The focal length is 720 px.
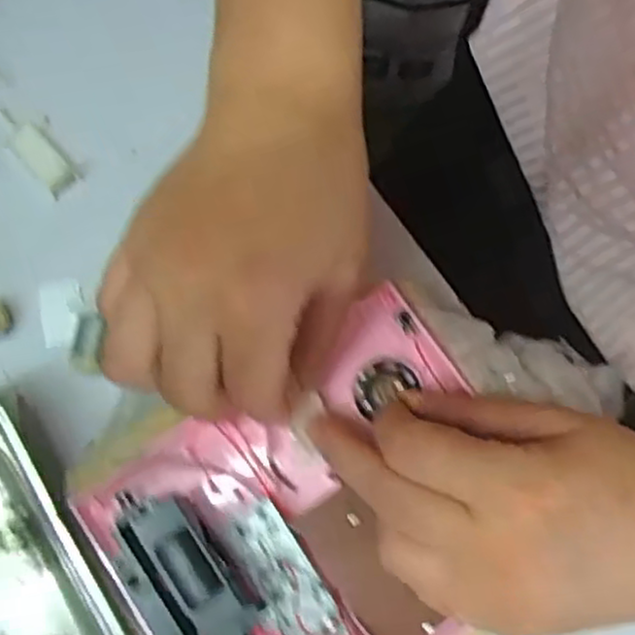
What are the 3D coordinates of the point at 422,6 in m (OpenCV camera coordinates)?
(0.114, -0.337, 0.781)

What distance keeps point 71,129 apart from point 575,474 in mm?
286

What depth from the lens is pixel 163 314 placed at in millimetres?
242

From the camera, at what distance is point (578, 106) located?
10.89 inches

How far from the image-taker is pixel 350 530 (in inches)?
11.88

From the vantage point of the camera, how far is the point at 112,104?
14.56 inches

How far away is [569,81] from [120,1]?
0.792 ft

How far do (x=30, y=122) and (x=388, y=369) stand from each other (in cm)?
22.4

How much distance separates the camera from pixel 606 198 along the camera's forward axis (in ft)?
0.95

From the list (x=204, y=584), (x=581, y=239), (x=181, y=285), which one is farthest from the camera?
(x=581, y=239)

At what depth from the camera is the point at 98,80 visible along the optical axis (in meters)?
0.37

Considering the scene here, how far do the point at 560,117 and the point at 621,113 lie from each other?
4.6cm

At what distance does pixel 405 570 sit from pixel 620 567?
0.237ft

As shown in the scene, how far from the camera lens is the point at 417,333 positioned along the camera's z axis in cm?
31.4

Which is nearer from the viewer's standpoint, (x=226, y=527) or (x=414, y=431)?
(x=414, y=431)

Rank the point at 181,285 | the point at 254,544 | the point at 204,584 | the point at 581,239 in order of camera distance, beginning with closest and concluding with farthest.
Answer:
1. the point at 181,285
2. the point at 204,584
3. the point at 254,544
4. the point at 581,239

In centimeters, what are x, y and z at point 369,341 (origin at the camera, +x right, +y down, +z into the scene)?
(2.3, 1.0, 32.2)

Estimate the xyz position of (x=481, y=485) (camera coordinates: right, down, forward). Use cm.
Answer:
(5.4, 5.5, 24.2)

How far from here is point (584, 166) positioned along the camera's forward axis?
290 millimetres

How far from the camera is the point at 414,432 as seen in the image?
257 mm

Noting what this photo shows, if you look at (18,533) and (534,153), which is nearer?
(18,533)

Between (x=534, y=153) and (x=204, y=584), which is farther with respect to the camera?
(x=534, y=153)

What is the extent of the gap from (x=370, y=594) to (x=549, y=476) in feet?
0.33
